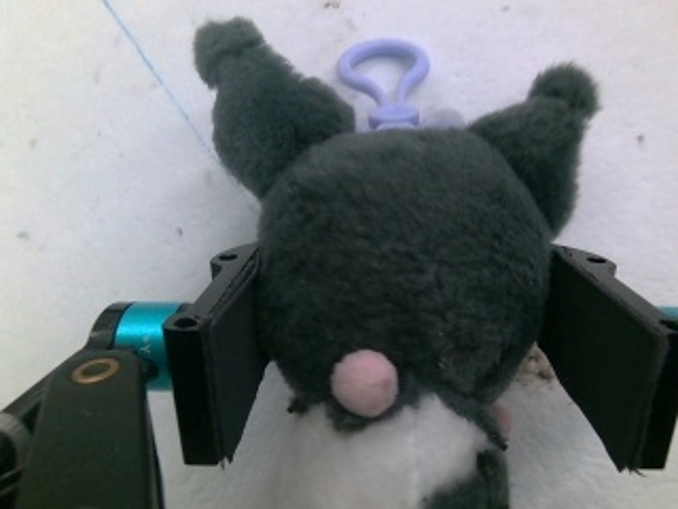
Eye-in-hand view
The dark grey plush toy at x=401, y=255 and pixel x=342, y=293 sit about 1.1 cm from each other.
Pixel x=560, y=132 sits 9.9 cm from the camera.
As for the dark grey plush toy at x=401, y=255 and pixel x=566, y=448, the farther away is pixel x=566, y=448.
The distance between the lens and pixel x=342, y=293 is 7.4 cm.
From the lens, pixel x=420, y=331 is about 7.1 cm away.
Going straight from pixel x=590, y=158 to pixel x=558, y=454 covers 8.3 cm.
